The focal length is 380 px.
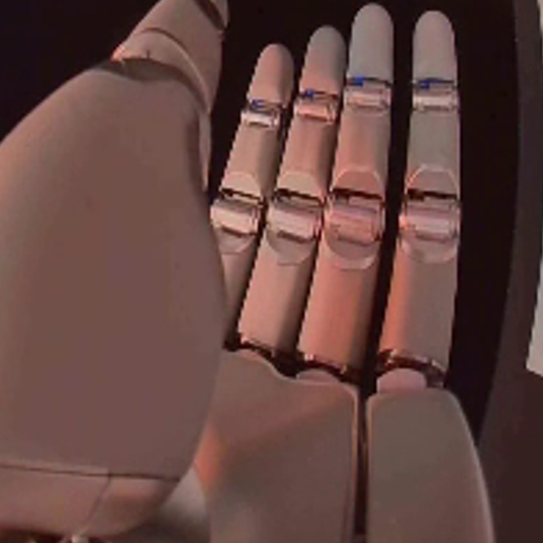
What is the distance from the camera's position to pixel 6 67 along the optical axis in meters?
0.56

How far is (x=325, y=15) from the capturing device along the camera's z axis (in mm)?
561

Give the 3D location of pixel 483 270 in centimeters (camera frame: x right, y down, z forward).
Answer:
(31.8, 1.6, 55.0)

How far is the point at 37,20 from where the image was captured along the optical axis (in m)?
0.56

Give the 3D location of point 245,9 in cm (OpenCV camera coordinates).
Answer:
(-3.1, -33.9, 56.1)

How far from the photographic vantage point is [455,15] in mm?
566

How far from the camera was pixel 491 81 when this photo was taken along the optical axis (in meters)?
0.56

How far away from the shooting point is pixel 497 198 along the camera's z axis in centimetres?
54.9

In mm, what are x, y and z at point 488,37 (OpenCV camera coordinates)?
(397, -282, 567)

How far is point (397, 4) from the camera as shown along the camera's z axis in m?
0.56

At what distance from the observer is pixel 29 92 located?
22.16 inches

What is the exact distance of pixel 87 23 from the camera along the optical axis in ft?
1.84
